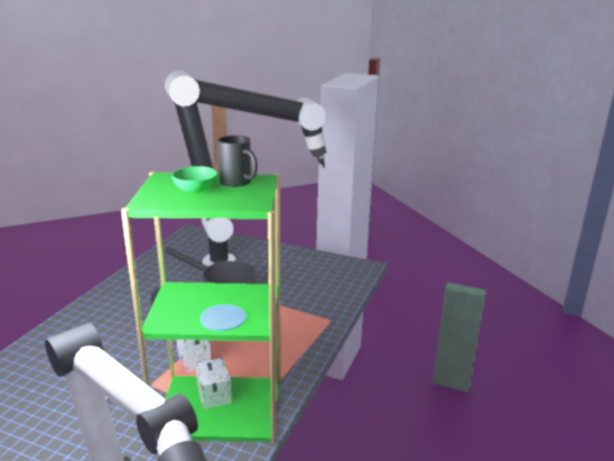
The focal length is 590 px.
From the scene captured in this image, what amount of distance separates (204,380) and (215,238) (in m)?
0.68

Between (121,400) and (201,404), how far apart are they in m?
0.48

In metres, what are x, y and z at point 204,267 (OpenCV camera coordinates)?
(-0.329, 0.119, 1.874)

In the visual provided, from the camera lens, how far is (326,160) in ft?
8.23

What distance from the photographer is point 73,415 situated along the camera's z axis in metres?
1.39

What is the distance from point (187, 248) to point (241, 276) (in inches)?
14.67

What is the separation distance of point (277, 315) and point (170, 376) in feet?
1.10

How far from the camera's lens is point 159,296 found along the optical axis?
1.33 m

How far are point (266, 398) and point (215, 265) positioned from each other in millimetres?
588

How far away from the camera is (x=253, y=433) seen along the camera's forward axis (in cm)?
132.6

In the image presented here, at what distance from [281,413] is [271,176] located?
0.58 metres

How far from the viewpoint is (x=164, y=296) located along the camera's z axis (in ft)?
4.37

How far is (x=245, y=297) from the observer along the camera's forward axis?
133.4 cm

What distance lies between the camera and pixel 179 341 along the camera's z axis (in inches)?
61.38

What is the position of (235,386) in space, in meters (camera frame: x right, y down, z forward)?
(-0.180, 0.393, 1.471)

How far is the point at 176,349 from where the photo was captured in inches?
64.28

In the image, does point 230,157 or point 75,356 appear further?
point 230,157

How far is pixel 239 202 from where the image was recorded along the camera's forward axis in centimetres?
112.5

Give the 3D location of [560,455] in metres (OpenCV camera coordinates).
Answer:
(1.083, 0.961, 2.520)
